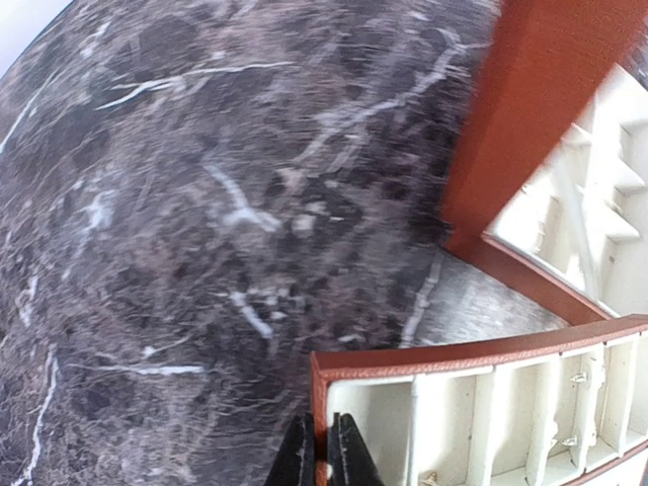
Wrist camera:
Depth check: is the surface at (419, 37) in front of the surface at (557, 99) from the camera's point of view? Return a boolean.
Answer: false
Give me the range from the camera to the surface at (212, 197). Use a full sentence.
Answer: Along the camera's viewing axis, the surface at (212, 197) is 0.237 m out.
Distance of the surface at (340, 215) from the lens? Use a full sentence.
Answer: From the lens, the surface at (340, 215) is about 0.238 m away.
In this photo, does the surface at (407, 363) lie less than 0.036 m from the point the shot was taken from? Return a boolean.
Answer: false
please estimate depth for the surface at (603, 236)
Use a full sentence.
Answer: The camera sees the surface at (603, 236) at a depth of 0.244 m.
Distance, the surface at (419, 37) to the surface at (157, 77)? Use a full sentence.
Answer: In the real scene, the surface at (419, 37) and the surface at (157, 77) are separated by 0.228 m, point to point.
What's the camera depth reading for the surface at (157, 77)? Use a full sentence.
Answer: The picture puts the surface at (157, 77) at a depth of 0.247 m.
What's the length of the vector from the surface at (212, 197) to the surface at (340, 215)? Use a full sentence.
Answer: As the crow flies, the surface at (212, 197) to the surface at (340, 215) is 0.091 m.
